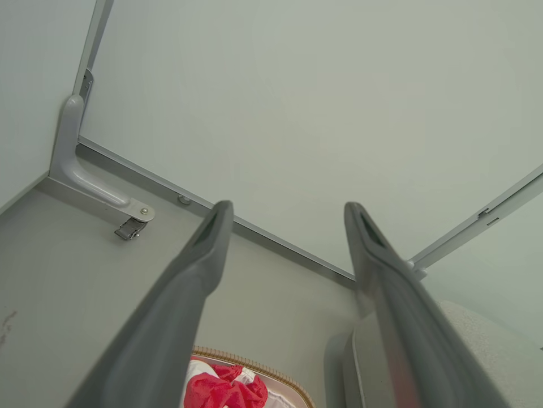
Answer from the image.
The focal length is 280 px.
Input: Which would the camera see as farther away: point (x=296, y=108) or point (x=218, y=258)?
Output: point (x=296, y=108)
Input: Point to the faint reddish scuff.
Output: (x=0, y=342)
